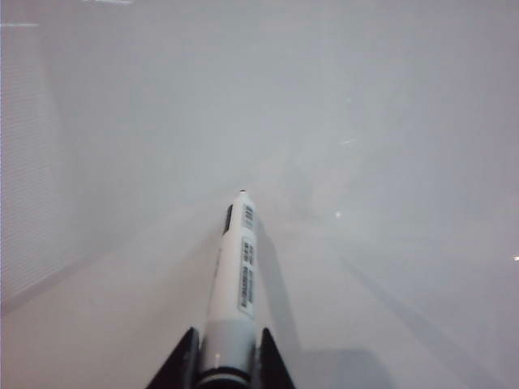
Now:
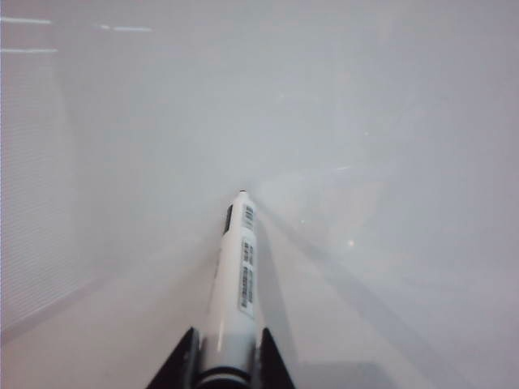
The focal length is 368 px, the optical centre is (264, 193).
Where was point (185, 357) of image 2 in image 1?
on the gripper
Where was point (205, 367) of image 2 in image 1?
on the gripper
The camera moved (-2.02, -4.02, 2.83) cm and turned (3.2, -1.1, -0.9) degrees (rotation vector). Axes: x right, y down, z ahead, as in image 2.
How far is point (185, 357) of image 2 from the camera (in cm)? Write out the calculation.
In image 1: it moves with the camera, so can't triangulate
Depth by eye ≈ 8.4 cm
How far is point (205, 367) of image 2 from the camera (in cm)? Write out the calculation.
In image 1: it moves with the camera, so can't triangulate
Depth by eye ≈ 8.4 cm
